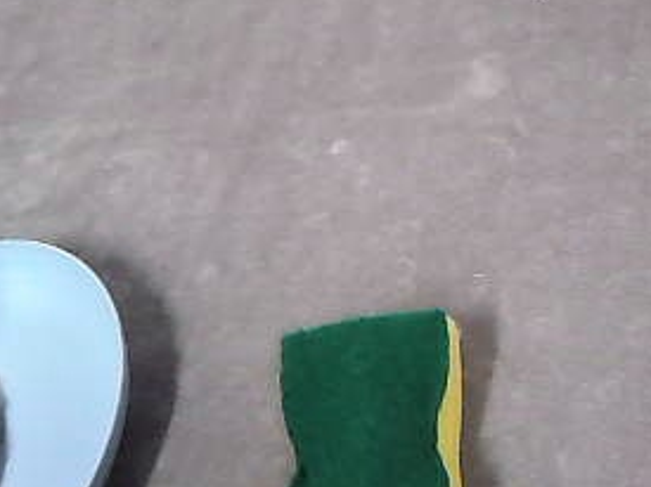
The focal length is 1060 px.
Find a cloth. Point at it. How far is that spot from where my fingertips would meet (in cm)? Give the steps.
Where the fingertips would meet: pixel (377, 415), depth ~ 13.4 cm
Cloth: pixel (372, 462), depth ~ 36.7 cm
Ahead = object depth - fingertip depth = 36.7 - 13.4 = 23.3 cm
Right of the fingertips ~ -0.2 cm
Down from the fingertips ~ 6.1 cm
Straight-line distance = sqrt(ahead**2 + right**2 + down**2) = sqrt(23.3**2 + (-0.2)**2 + 6.1**2) = 24.1 cm
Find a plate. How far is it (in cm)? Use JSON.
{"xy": [41, 320], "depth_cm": 49.8}
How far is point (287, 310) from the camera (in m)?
0.461
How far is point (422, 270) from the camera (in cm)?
44.6
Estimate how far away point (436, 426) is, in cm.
37.5
